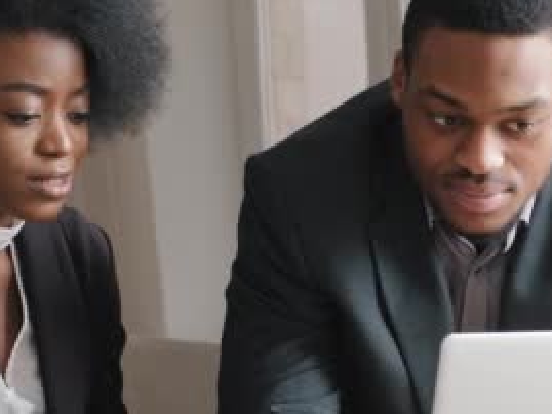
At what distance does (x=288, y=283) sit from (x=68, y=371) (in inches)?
13.5

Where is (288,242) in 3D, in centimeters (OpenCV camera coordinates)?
(2, 4, 252)

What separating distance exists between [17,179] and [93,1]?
29 centimetres

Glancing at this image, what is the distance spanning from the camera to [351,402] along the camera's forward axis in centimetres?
257

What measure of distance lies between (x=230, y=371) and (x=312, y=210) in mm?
229

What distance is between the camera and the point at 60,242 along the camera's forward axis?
2735 millimetres

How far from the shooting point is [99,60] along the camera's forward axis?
2660 mm

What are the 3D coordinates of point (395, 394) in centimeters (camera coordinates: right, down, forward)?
(15, 23, 250)

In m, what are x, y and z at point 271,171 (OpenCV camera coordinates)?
(-0.01, -0.05, 2.58)

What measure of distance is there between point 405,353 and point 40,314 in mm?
497

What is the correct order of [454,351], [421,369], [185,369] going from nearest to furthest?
[454,351] < [421,369] < [185,369]

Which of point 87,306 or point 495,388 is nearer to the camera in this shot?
point 495,388

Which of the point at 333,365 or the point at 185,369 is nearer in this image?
the point at 333,365

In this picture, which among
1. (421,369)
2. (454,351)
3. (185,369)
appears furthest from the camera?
(185,369)

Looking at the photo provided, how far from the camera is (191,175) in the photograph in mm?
4143

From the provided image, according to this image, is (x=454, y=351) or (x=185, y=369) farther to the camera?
(x=185, y=369)

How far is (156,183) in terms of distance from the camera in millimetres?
4115

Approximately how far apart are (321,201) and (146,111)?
0.39 metres

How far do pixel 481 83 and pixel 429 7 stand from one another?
0.47 ft

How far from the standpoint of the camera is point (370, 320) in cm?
248

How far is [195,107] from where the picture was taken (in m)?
4.14

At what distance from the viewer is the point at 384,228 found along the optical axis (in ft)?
8.32

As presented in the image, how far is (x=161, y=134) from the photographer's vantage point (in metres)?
4.11
